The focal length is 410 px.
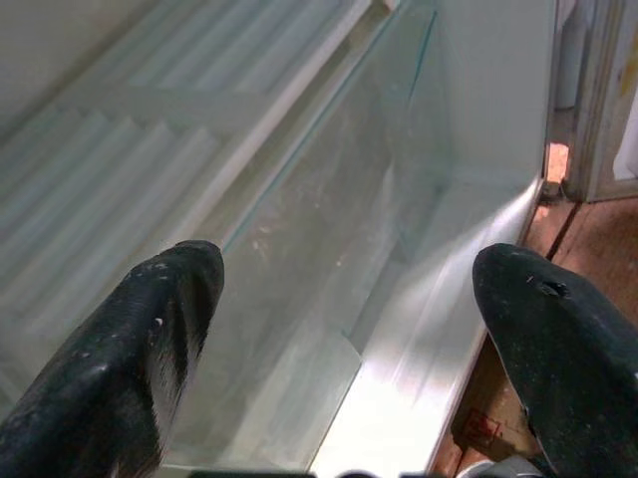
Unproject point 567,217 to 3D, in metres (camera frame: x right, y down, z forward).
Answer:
(0.250, -0.020, 0.412)

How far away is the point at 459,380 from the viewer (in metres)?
0.316

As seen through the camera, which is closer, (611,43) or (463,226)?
(611,43)

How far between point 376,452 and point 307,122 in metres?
0.242

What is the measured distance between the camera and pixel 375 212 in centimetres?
32.6

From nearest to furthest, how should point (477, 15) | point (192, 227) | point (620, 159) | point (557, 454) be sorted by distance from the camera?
point (557, 454)
point (192, 227)
point (477, 15)
point (620, 159)

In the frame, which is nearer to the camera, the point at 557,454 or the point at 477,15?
the point at 557,454

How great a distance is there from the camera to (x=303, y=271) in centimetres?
27.0

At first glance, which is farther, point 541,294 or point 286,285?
point 286,285

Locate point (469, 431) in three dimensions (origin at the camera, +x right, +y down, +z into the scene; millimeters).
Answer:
(179, 239, 496)

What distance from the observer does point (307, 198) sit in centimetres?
24.3

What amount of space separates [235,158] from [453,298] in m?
0.249

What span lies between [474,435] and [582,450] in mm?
496

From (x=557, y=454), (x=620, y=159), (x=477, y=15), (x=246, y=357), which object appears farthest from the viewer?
(x=620, y=159)

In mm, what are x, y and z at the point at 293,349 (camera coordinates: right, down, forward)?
(-20, 76, 278)

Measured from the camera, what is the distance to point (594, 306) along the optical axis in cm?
6.5

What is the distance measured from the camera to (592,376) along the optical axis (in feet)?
0.204

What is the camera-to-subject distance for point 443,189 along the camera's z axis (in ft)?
1.359

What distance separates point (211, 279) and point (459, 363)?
281 mm

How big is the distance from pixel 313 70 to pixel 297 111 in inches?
0.82

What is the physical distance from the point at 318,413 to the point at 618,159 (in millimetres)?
341

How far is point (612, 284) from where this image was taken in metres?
0.376

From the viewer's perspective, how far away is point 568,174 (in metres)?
0.393
